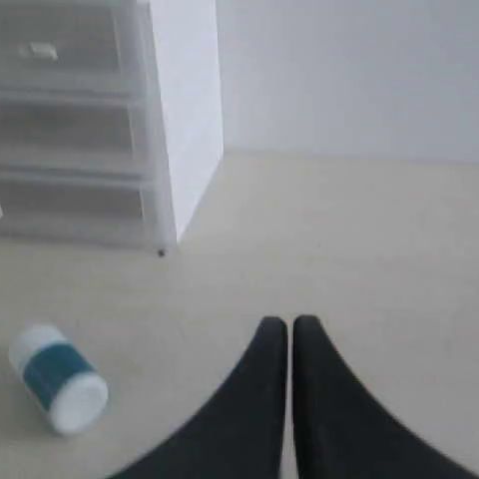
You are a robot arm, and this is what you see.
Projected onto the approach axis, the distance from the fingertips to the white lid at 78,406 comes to 6.1 in.
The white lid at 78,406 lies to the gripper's left.
